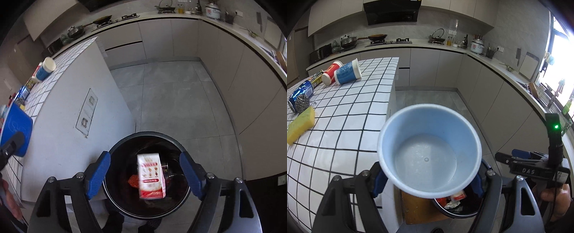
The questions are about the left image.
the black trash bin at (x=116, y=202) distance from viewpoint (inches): 9
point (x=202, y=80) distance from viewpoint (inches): 49
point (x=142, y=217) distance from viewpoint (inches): 8
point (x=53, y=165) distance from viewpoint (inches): 8
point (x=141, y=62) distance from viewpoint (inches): 63
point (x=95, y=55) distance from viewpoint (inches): 16
